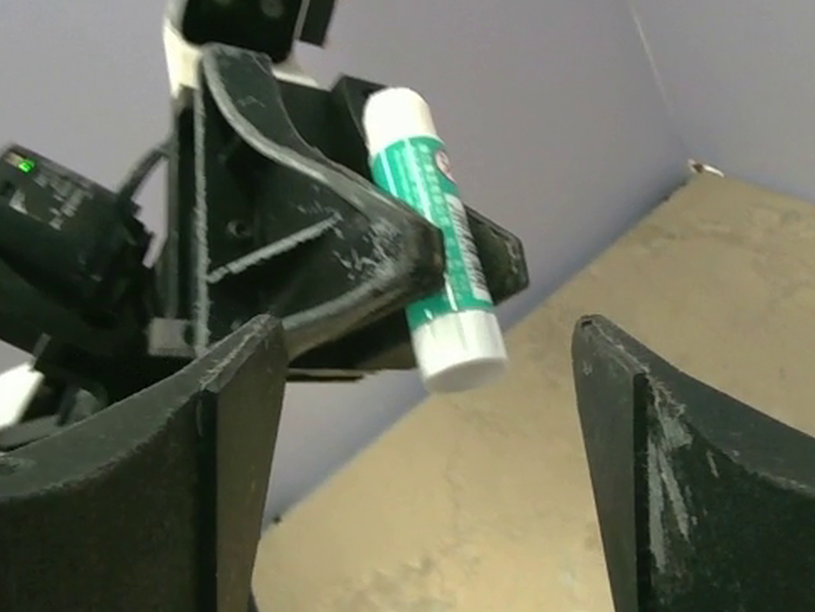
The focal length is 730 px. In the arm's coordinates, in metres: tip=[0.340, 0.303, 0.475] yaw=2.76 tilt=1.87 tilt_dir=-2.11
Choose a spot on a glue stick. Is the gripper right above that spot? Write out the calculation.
Glue stick: pixel (461, 352)
Going straight down, the gripper lands at: (427, 380)
Error right in the picture: about 0.008 m
Error up in the picture: about 0.003 m
Picture right, in the arm's axes = (cos(yaw), sin(yaw)) = (cos(2.76), sin(2.76)) = (-0.928, 0.372)
Picture up, in the arm's axes = (-sin(yaw), cos(yaw)) = (-0.372, -0.928)
Move = error right * picture right + error up * picture up = 0.008 * (-0.928, 0.372) + 0.003 * (-0.372, -0.928) = (-0.009, 0.000) m
Goal = tip + move = (0.340, 0.303) + (-0.009, 0.000) = (0.331, 0.303) m
Distance to move = sqrt((-0.009)^2 + 0.000^2) = 0.009 m
Lined up (within 0.02 m)? 0.009 < 0.02, so yes
